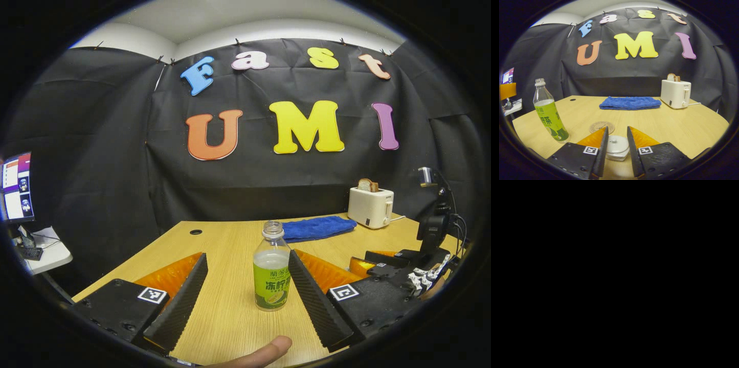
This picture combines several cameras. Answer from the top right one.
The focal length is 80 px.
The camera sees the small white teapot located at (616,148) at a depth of 3.6 inches.
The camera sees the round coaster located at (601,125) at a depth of 10.5 inches.
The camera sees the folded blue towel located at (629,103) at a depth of 18.1 inches.
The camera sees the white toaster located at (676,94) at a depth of 13.0 inches.
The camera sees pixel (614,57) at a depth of 24.5 inches.
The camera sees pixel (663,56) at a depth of 19.4 inches.
